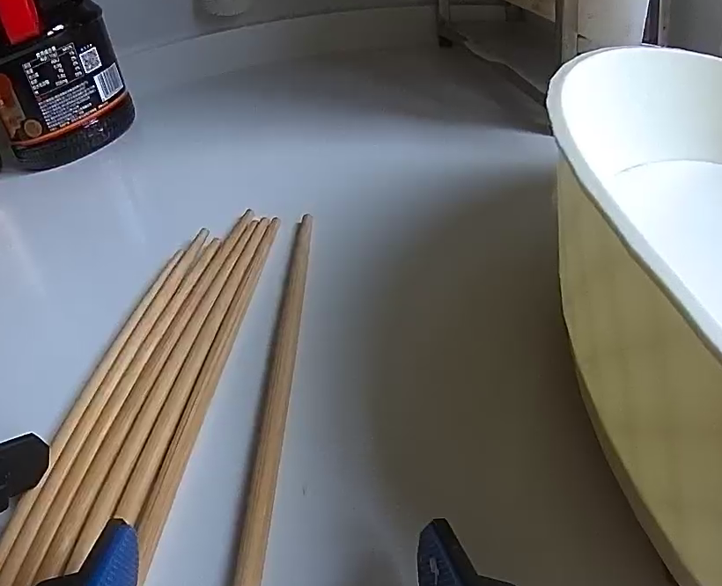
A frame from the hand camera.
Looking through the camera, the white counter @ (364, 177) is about 11.0 inches away.
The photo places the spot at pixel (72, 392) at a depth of 7.1 inches.
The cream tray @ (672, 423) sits 3.7 inches from the camera.
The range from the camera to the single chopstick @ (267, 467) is 5.9 inches.
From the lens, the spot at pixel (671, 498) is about 3.9 inches away.
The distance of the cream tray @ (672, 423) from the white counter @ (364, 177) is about 8.4 inches.
